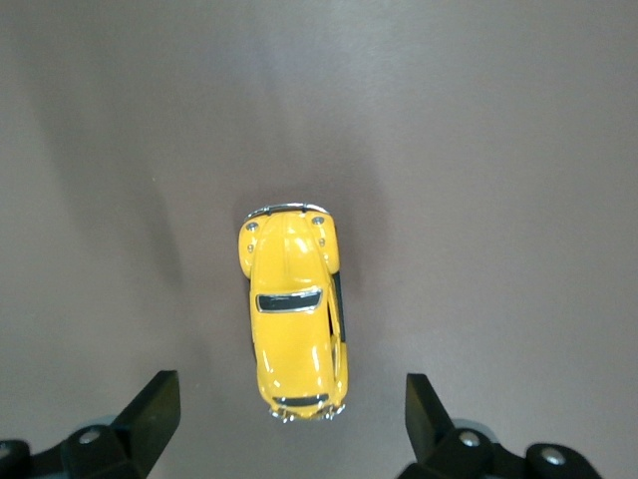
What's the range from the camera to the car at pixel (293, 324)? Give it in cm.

~16.9 centimetres

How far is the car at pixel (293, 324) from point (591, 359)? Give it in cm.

~16.6 centimetres

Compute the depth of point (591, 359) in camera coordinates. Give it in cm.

~20.7 centimetres

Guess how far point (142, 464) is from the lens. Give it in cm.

~11.8 centimetres

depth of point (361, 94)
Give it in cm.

~18.5 centimetres

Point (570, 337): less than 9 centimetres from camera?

no

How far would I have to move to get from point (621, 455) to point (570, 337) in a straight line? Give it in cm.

~7.8 centimetres

